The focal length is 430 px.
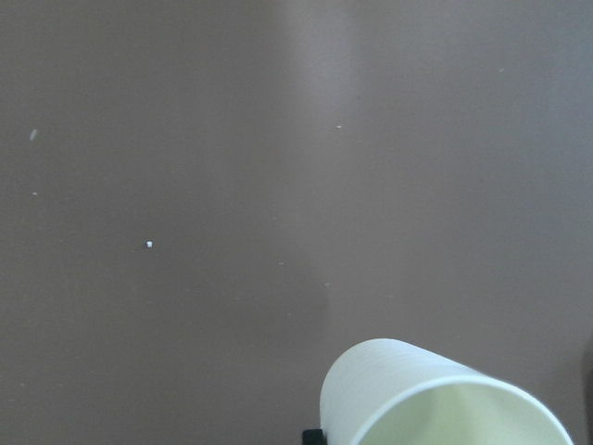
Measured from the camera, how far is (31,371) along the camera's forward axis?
250 millimetres

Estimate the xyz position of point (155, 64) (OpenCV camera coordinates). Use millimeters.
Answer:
(-89, -101, 271)

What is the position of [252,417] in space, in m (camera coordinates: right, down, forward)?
(-0.026, 0.114, 0.255)

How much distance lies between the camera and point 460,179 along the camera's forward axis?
0.276 m

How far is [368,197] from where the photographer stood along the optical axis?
0.272 metres

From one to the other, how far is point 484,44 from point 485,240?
0.426ft

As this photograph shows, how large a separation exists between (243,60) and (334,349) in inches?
7.45

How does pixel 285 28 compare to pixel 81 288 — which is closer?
pixel 81 288

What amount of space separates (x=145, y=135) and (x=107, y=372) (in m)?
0.143

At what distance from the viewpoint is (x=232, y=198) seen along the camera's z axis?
26.6 cm

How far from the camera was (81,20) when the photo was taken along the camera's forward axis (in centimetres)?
27.1

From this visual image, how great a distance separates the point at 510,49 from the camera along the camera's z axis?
28.6cm

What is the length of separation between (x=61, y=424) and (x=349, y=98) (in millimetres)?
262

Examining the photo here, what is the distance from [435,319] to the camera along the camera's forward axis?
0.877ft

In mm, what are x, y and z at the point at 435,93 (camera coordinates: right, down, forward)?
(90, -86, 280)

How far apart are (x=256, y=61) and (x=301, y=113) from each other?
0.145 ft

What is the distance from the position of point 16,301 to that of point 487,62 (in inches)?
13.02

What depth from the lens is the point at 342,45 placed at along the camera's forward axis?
0.280m

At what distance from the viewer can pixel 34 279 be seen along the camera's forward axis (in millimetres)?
255

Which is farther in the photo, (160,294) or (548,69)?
(548,69)
